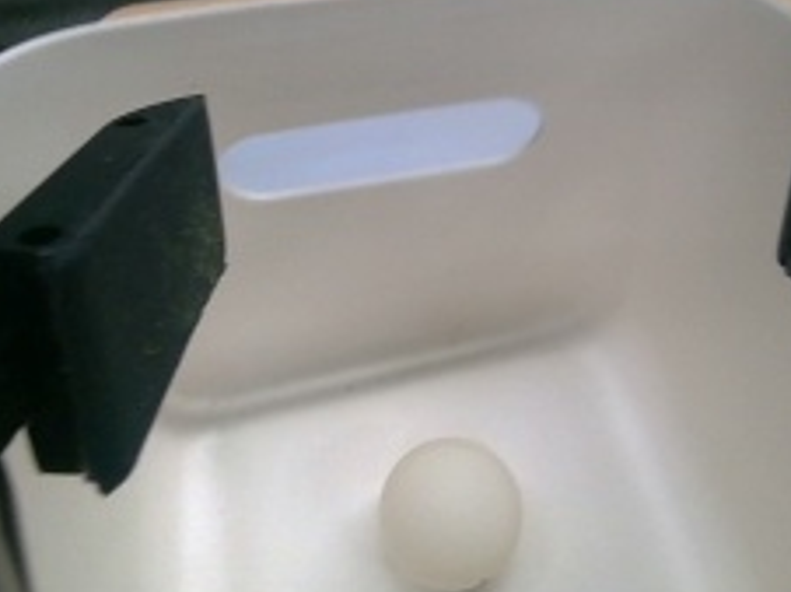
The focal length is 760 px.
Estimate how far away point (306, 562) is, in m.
0.23
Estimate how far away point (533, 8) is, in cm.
17.6
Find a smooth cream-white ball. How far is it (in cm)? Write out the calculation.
Pixel: (453, 499)
Opposite edges: (379, 514), (519, 514)
Span in the image = 519 - 379 = 140 px
True span: about 4.2 cm
Depth = focal length * true span / span in the image = 760 * 4.2 / 140 = 22.8 cm
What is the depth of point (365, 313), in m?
0.25
